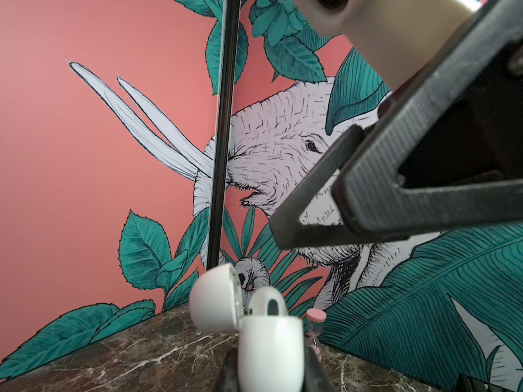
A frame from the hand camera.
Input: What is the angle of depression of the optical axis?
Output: roughly 2°
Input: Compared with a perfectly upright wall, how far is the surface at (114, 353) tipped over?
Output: roughly 90°
